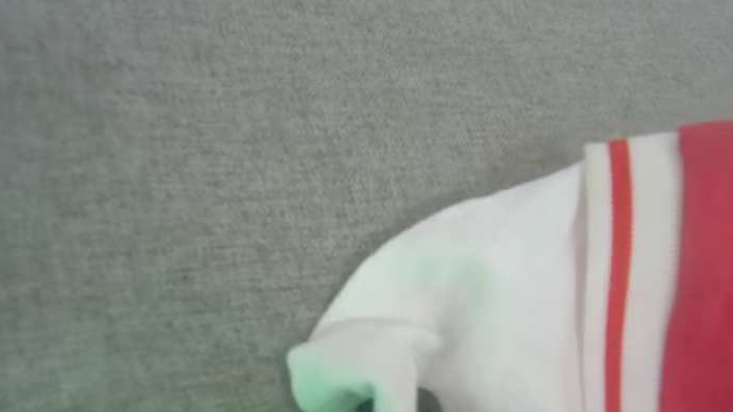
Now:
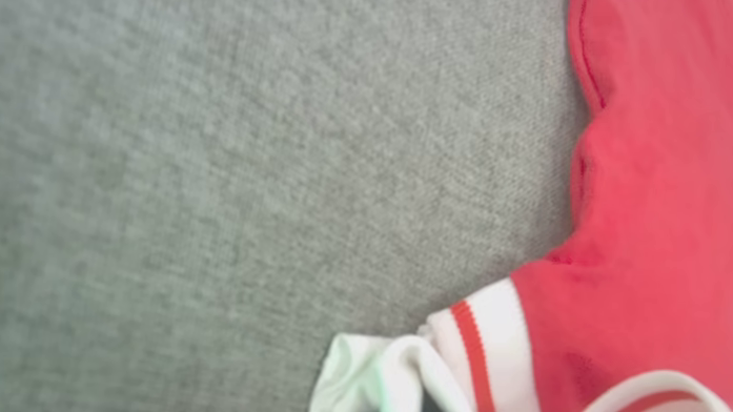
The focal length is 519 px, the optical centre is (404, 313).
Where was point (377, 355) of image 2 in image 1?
moved
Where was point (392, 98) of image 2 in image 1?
out of view
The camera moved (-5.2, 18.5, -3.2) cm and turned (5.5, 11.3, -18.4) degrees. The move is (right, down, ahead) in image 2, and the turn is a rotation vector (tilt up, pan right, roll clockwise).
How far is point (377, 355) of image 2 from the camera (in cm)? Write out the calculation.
In image 1: it moved, so can't triangulate
Depth by eye ≈ 8.0 cm
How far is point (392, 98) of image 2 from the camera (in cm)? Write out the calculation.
In image 1: out of view, so can't triangulate
Depth by eye ≈ 8.9 cm
